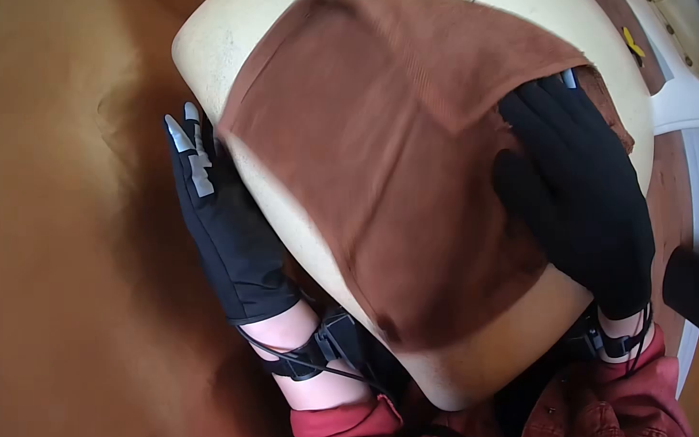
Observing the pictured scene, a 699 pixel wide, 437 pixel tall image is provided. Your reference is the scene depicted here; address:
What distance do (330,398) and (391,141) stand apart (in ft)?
0.819

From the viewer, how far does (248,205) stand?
9.66 inches

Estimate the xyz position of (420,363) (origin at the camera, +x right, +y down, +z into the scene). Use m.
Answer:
(0.064, 0.122, 0.227)

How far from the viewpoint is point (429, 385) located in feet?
0.788

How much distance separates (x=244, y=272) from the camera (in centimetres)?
21.8

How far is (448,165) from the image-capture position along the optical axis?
19.4 cm

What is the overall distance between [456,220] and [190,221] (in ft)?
0.629

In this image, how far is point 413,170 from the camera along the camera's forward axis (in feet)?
0.661

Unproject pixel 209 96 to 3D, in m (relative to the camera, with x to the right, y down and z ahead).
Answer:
(-0.129, -0.118, 0.239)

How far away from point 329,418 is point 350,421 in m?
0.022

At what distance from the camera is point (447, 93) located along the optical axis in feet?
0.606

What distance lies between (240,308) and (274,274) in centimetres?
4.2

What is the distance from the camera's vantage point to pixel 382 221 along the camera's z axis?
0.206 meters

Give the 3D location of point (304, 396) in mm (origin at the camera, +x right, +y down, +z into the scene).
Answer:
(-42, 180, 257)

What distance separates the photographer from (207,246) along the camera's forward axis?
8.06 inches

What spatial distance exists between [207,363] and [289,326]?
0.317 feet

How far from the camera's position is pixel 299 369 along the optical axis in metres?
0.247

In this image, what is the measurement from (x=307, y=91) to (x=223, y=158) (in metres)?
0.115
